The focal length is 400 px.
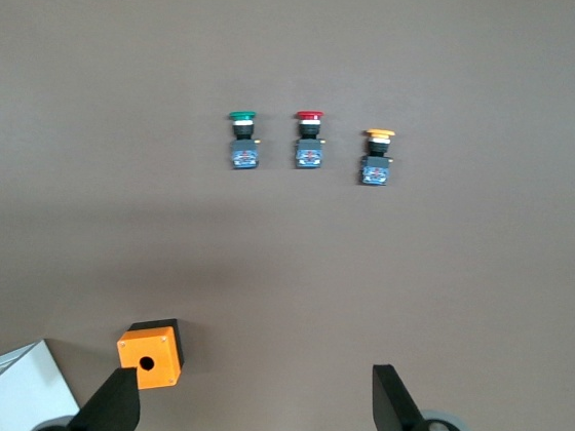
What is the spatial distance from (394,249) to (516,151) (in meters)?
0.23

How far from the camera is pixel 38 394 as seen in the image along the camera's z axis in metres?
0.56

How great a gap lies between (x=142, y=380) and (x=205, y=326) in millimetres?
119

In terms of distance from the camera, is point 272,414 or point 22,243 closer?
point 22,243

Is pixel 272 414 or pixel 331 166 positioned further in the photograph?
pixel 272 414

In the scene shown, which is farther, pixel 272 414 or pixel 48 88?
pixel 272 414

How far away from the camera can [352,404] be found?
0.65 metres

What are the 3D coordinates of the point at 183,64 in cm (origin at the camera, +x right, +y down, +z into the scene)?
(-14.7, -21.3, 56.3)

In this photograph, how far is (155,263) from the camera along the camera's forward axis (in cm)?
60.6

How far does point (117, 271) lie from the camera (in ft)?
1.99

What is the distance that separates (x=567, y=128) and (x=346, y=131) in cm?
33.1

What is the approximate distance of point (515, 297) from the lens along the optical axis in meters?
0.64

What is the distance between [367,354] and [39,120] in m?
0.61

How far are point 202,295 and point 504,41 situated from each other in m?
0.58

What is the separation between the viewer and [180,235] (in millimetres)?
601

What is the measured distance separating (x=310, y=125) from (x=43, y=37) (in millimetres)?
392

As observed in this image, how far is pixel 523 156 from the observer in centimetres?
60.1

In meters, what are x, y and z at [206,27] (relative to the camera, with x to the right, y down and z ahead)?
(-0.112, -0.262, 0.557)

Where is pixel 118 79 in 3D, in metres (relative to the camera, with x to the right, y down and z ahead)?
(-0.240, -0.193, 0.563)

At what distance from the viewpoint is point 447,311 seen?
63.5 cm

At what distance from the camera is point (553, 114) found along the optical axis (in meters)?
0.59
